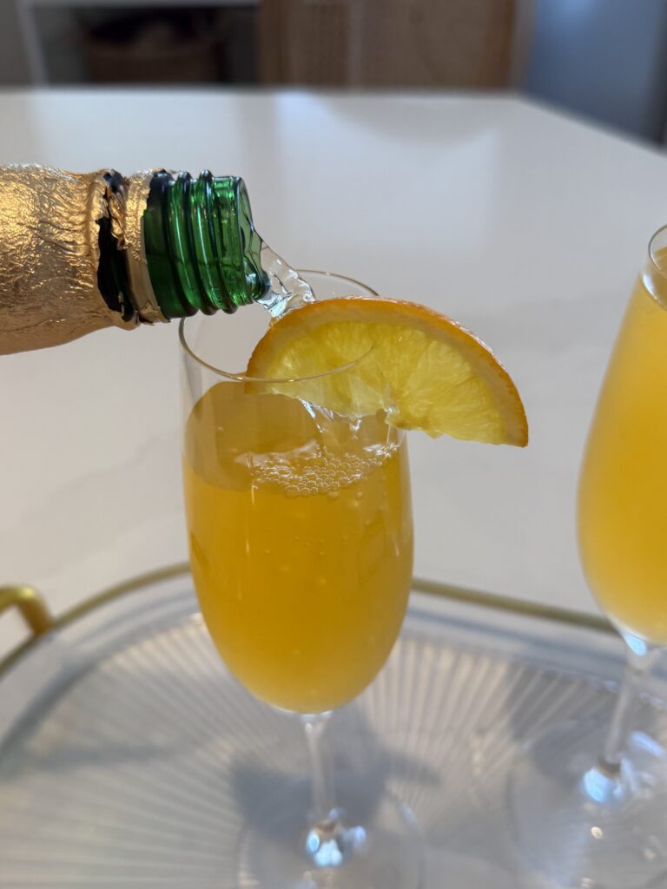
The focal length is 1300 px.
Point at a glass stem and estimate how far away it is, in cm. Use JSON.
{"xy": [627, 701], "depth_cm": 35.0}
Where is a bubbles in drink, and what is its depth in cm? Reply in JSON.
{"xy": [319, 469], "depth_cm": 29.1}
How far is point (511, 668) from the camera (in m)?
0.381
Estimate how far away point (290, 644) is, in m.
0.298
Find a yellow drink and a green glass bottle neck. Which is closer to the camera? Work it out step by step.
Yellow drink: pixel (298, 543), depth ≈ 28.8 cm
Green glass bottle neck: pixel (201, 244), depth ≈ 25.5 cm
Compare the depths: 25.5 < 28.8
Closer: green glass bottle neck
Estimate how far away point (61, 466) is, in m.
0.430
